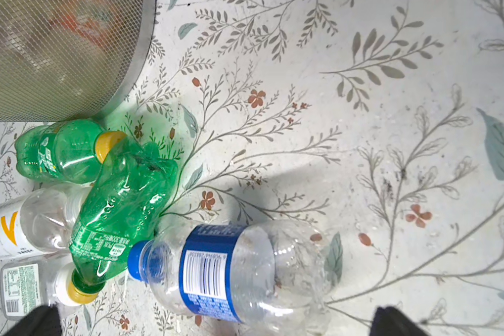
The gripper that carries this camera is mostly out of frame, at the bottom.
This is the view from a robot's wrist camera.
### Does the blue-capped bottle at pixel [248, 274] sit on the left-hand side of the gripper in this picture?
no

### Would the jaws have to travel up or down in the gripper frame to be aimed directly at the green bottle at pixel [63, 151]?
It's down.

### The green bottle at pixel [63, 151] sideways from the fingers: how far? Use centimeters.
About 14.2 centimeters left, I think.

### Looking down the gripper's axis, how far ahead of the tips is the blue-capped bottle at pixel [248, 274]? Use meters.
0.077 meters ahead.

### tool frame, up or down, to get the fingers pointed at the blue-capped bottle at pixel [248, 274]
Shift down.

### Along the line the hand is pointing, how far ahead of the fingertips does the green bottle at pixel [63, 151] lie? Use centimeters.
Looks like 21.5 centimeters.

